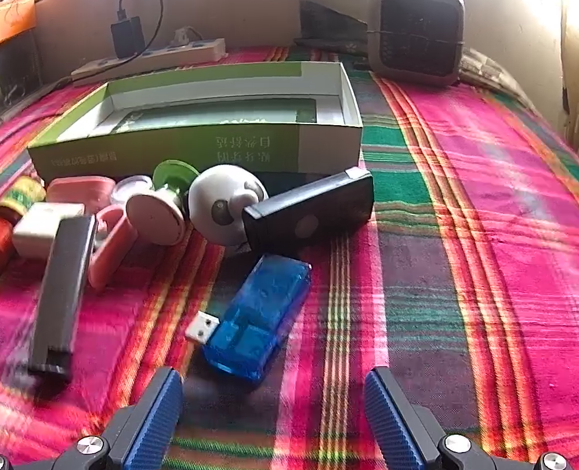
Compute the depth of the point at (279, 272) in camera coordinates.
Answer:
14.2 cm
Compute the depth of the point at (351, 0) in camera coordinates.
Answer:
49.3 cm
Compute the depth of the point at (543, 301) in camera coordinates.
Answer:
14.6 cm
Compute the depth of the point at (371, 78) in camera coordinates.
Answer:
40.5 cm
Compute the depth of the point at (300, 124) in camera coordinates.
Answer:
20.2 cm
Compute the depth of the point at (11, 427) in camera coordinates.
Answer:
9.7 cm
